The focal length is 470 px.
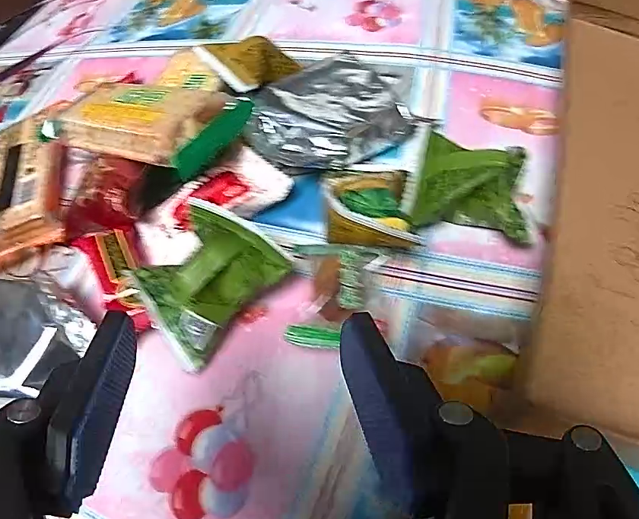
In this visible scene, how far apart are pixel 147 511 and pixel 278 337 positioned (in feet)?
0.29

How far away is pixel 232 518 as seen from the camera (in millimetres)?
152

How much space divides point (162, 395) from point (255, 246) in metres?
0.07

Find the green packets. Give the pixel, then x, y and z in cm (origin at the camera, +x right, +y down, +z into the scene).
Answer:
(211,282), at (-4.4, 1.0, 18.9)

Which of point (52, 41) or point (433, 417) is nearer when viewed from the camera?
point (433, 417)

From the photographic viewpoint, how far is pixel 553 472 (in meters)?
0.07

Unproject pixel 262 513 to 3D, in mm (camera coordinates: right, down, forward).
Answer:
(-17, 94, 153)

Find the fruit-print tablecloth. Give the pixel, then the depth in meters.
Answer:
[243, 480], 0.160 meters

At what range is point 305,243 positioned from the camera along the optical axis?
21.3 centimetres

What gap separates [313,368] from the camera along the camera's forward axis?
7.18 inches

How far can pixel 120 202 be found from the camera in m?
0.20

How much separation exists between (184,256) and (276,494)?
109 millimetres

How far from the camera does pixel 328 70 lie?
0.24 m

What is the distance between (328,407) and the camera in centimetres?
17.4

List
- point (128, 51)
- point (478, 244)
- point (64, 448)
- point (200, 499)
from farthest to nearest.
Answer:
point (128, 51)
point (478, 244)
point (200, 499)
point (64, 448)

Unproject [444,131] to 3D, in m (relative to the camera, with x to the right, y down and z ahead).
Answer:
(0.069, -0.066, 0.239)

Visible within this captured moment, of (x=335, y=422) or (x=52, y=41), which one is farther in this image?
(x=52, y=41)

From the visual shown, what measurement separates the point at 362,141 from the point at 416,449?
170 millimetres

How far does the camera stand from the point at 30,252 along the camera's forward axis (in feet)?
0.73
